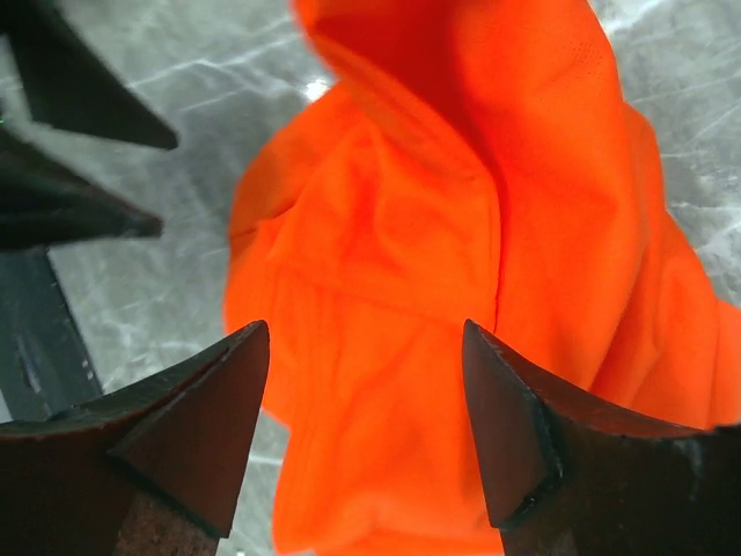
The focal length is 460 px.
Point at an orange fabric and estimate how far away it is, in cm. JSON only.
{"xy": [471, 176], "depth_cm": 20.0}
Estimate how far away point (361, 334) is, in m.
0.250
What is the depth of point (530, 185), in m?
0.184
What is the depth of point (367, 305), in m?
0.246
